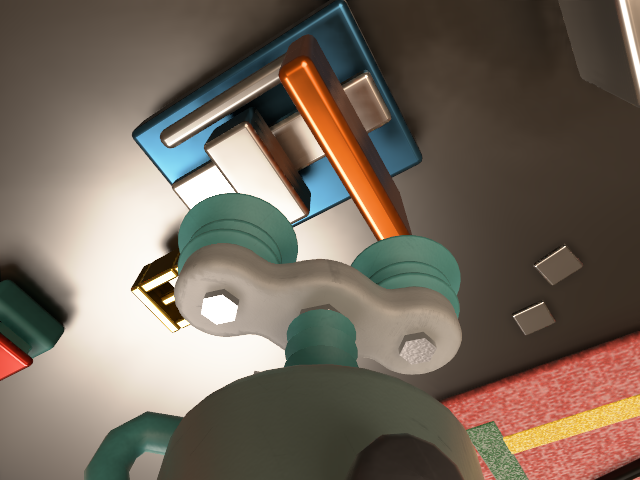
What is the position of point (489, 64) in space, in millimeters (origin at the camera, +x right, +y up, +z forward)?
(97, 100, 270)

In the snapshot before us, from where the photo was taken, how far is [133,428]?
7.5 cm

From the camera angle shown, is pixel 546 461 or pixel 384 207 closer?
pixel 384 207

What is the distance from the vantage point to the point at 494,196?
313 millimetres

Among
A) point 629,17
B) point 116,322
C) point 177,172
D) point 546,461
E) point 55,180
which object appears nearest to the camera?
point 629,17

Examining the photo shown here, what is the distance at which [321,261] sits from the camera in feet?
0.367

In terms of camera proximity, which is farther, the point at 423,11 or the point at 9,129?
the point at 9,129

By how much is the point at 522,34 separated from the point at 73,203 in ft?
0.982

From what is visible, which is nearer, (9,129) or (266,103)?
(266,103)

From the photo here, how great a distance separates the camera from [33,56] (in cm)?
27.2

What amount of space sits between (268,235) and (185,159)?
0.573ft

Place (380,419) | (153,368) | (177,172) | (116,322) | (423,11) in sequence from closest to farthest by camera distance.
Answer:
(380,419) < (423,11) < (177,172) < (116,322) < (153,368)

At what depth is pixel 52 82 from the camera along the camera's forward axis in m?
0.279

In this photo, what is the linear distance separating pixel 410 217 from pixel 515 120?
3.47 inches

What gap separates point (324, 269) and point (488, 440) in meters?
0.395

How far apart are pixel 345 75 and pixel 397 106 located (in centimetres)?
3.4

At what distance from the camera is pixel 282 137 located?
257 mm

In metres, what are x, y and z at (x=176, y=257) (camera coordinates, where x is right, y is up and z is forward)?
(-0.093, -0.011, 0.308)

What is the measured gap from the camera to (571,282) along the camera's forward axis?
349mm

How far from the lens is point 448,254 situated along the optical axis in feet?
0.427

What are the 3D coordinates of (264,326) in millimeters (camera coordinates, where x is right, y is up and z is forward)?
(-13, -21, 113)

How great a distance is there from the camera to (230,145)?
231mm

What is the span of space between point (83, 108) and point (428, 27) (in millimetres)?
208
